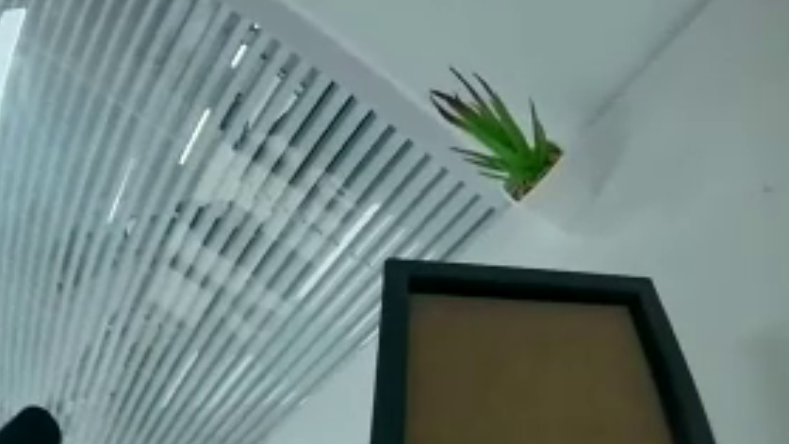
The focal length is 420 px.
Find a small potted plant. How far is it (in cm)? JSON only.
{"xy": [496, 139], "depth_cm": 29.3}
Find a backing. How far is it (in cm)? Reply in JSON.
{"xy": [544, 400], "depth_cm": 11.2}
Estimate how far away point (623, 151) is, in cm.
30.3
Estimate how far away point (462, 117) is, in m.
0.293
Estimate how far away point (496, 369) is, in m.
0.117
